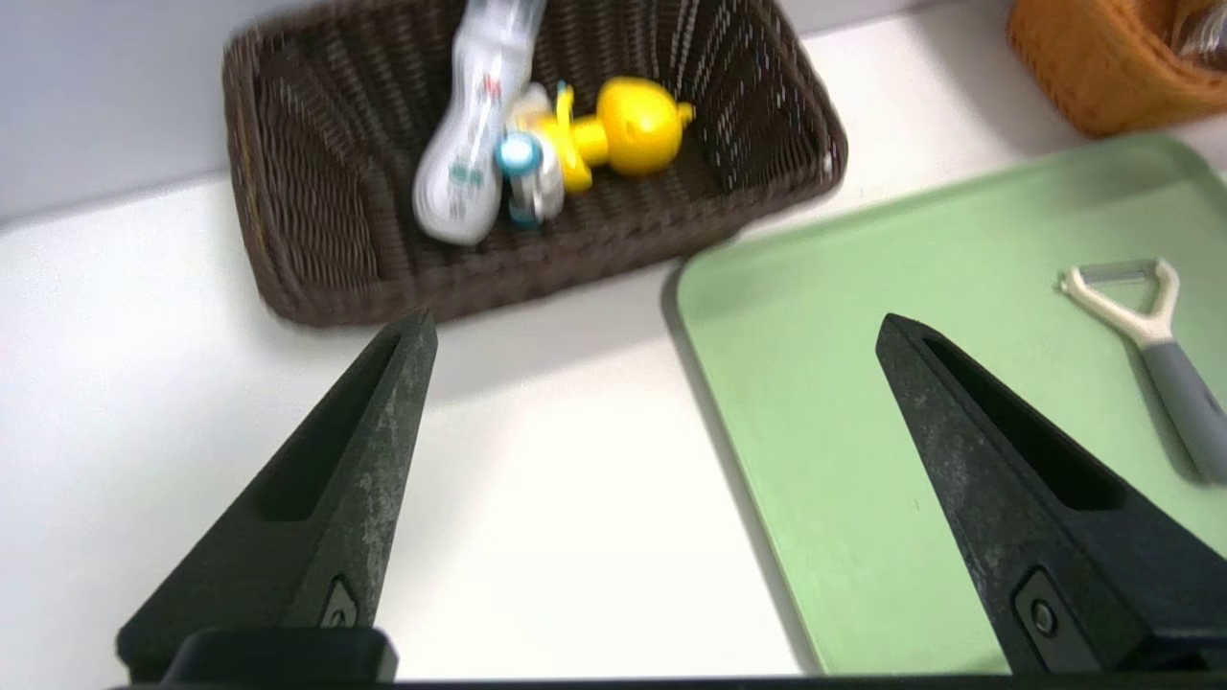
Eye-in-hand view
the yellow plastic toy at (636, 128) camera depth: 36.9 centimeters.
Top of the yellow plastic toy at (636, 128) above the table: 6.5 centimeters.
